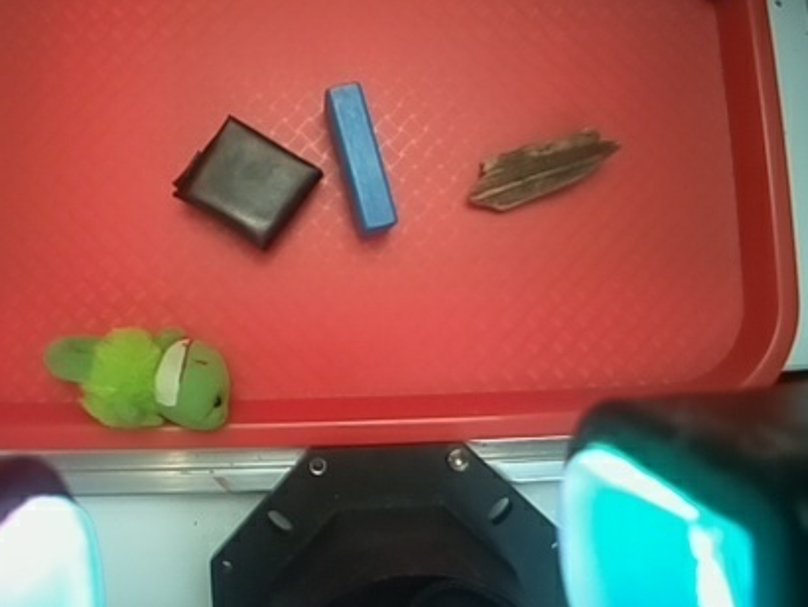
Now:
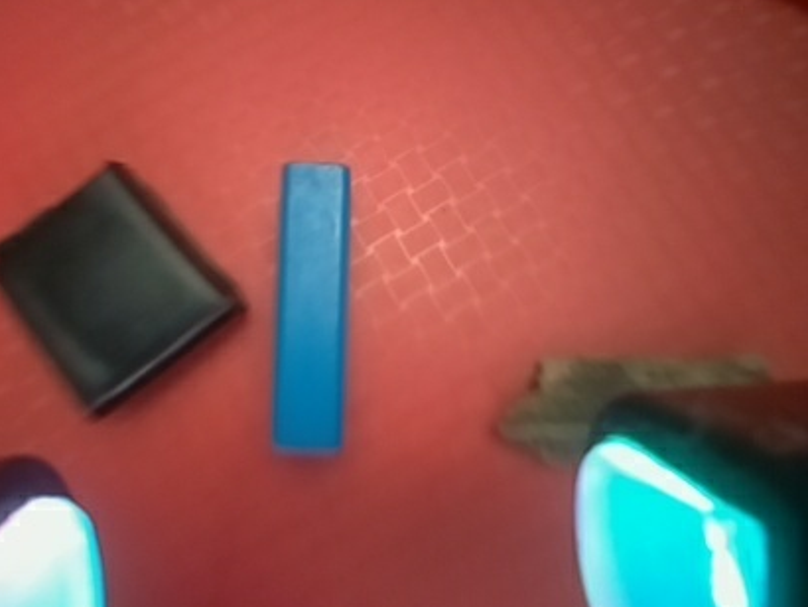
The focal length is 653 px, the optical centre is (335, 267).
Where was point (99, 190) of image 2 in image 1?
[228, 134]
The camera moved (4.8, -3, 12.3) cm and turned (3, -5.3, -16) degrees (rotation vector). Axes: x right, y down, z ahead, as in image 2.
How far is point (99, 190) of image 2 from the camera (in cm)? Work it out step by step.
In image 1: (228, 134)
Lens distortion: small
Corrected for the turn = (228, 134) rotated by (-3, 5.3, 16) degrees = (324, 154)
Disparity in x = 324 - 99 = 225 px
Pixels from centre = 324 - 335 = -11 px
Depth = (focal length × move right - pixels from centre × move ahead) / disparity = (653 × 4.8 - (-11) × 12.3) / 225 = (3134.4 - (-135.3)) / 225 = 3269.7 / 225 = 14.5 cm
